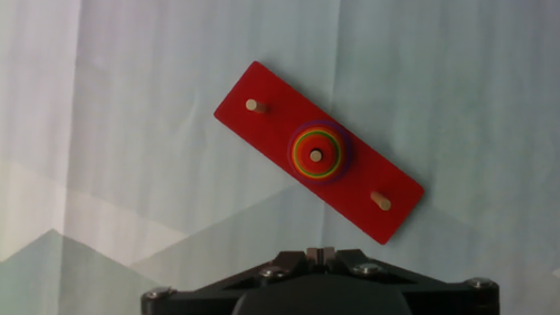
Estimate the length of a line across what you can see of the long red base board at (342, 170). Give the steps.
Physical size ≈ 17.7 cm
Edges: (234, 88), (405, 218)
Size in the image = √((405 - 234)² + (218 - 88)²) = 215 px
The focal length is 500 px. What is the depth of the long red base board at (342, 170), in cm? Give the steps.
Depth = focal length · physical size / size in the image = 500 · 17.7 / 215 = 41.2 cm
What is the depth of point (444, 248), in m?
0.425
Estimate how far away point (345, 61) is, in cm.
42.7
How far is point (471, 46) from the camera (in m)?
0.428
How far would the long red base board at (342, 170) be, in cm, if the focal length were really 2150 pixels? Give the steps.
Depth = focal length · physical size / size in the image = 2150 · 17.7 / 215 = 177.0 cm
